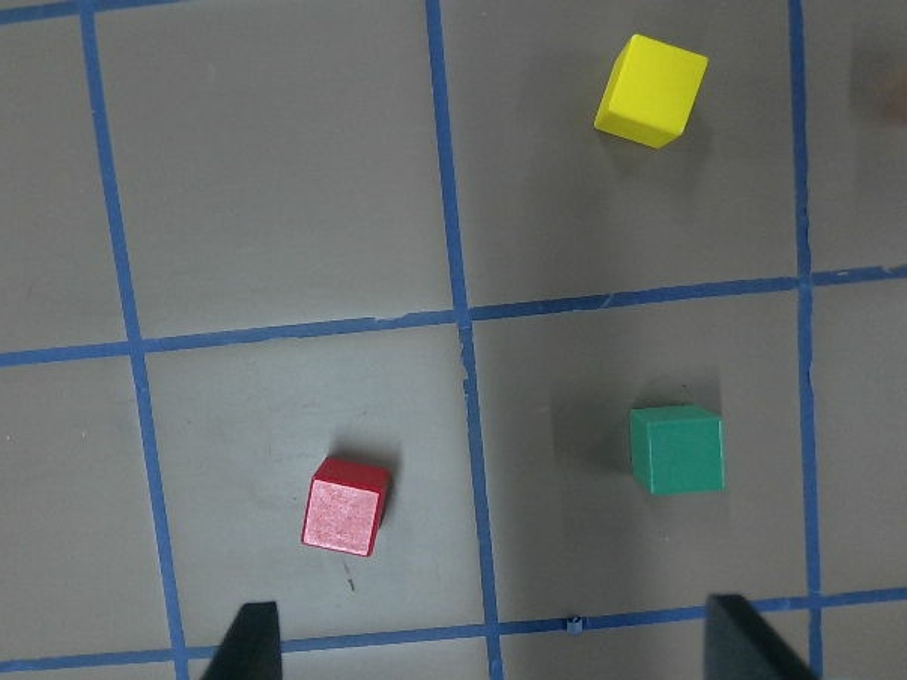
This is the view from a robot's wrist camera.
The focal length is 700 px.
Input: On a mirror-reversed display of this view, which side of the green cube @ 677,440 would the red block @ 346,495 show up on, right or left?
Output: Right.
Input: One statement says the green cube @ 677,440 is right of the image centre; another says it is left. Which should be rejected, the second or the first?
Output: The second.
